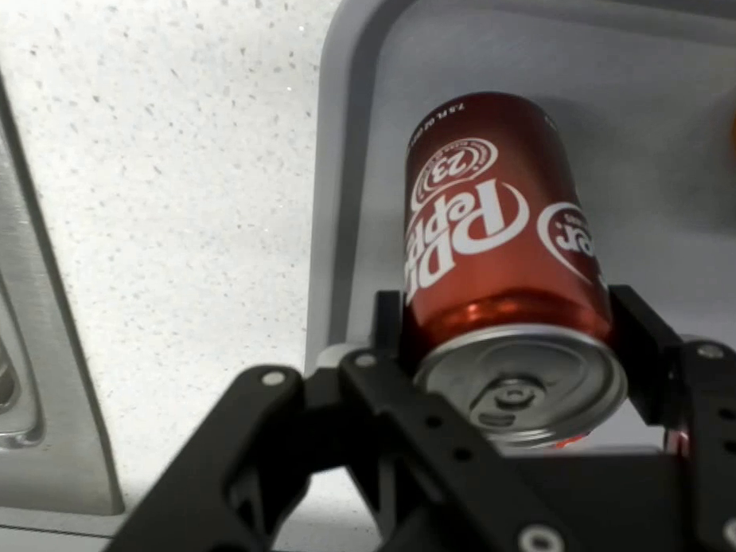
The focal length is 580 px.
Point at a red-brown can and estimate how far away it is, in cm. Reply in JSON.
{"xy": [505, 338], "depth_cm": 13.1}
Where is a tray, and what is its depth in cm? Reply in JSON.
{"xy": [636, 52], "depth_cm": 22.2}
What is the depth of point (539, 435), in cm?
15.6
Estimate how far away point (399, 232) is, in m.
0.275
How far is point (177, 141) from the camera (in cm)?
25.4
